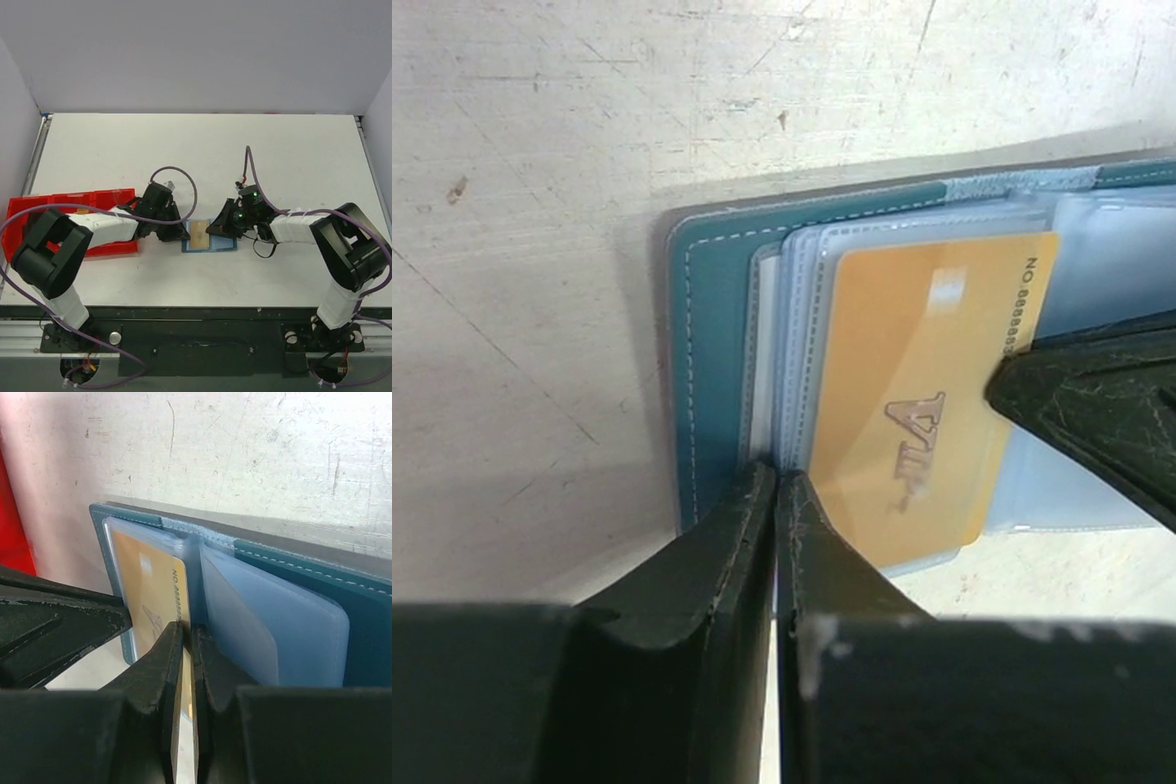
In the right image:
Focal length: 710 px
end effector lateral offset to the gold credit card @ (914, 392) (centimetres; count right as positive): 2.9
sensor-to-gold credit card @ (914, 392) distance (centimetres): 15.2
